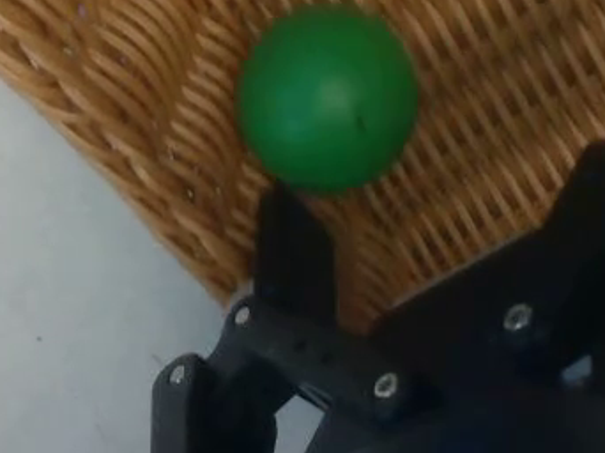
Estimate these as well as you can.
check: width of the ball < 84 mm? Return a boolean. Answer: true
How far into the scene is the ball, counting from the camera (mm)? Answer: 251 mm
